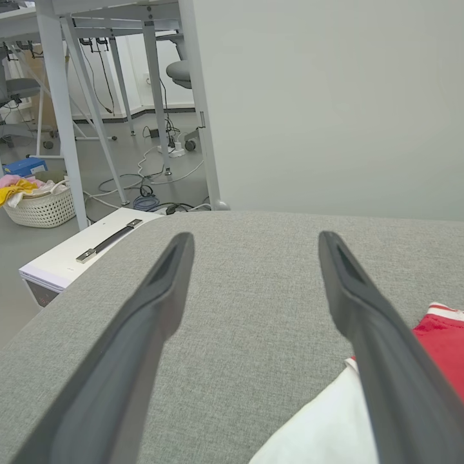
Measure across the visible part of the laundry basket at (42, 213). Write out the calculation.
True size ≈ 12.7 cm
Opposite edges: (36, 197), (48, 228)
Apparent size = √((48 - 36)² + (228 - 197)²) = 33 px
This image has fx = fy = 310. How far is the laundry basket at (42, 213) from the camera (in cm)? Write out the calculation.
Distance from the camera = focal length × true size / apparent size = 310 × 12.7 / 33 = 119.3 cm
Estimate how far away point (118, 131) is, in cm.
267.0
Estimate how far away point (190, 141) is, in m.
2.025
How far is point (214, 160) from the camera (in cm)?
71.9
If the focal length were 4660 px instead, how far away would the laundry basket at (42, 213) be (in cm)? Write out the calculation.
Distance from the camera = focal length × true size / apparent size = 4660 × 12.7 / 33 = 1793.4 cm
